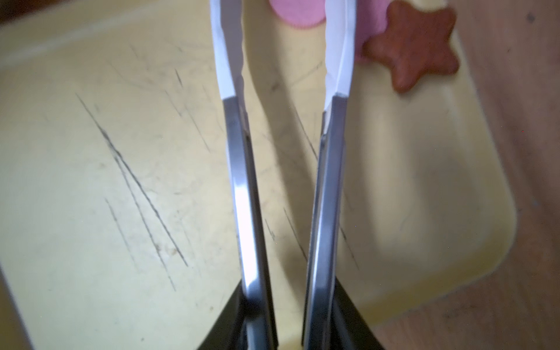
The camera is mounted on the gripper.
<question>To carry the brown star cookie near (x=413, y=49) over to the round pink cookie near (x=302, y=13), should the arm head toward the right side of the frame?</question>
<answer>no</answer>
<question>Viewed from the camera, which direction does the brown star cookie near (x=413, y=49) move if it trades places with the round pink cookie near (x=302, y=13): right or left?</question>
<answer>left</answer>
